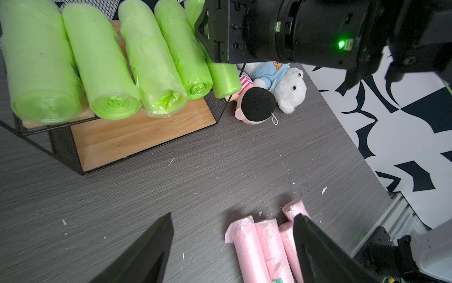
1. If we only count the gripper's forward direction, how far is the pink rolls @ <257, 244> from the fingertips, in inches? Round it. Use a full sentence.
In the gripper's forward direction, the gap from the tips to the pink rolls @ <257, 244> measures 5in.
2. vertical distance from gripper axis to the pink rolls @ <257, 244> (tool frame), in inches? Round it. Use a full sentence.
In the wrist view, the vertical jog that puts the tool tip in line with the pink rolls @ <257, 244> is 9in down.
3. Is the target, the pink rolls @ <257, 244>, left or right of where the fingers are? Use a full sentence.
To line up with the pink rolls @ <257, 244>, the gripper must shift right.
